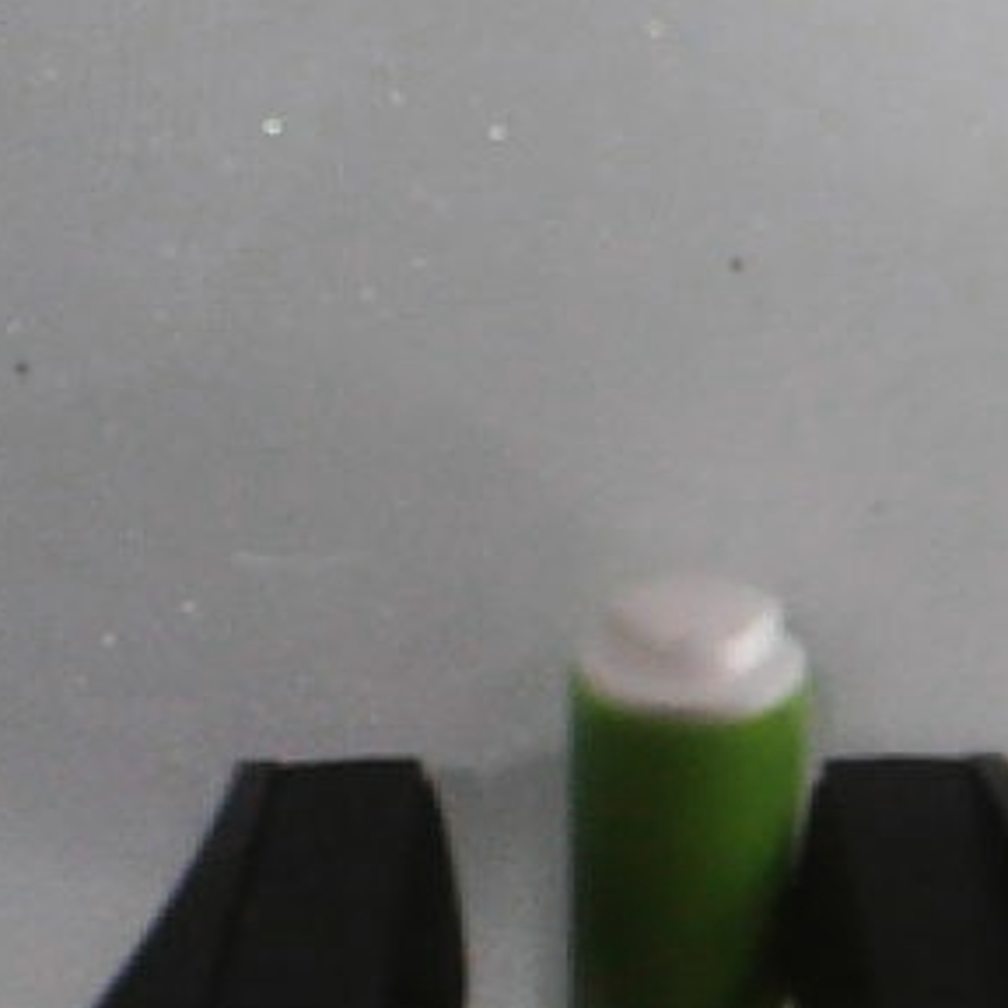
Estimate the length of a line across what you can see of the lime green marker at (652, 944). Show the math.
True size ≈ 1.4 cm
Edges: (572, 941), (775, 949)
Size in pixels = √((775 − 572)² + (949 − 941)²) = 203 px
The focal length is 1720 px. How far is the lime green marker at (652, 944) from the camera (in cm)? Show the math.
Depth = focal length × true size ÷ size in pixels = 1720 × 1.4 ÷ 203 = 11.9 cm
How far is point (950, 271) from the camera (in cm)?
11.7
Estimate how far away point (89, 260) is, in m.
0.116
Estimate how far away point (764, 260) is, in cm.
11.7
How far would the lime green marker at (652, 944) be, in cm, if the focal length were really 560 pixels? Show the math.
Depth = focal length × true size ÷ size in pixels = 560 × 1.4 ÷ 203 = 3.9 cm
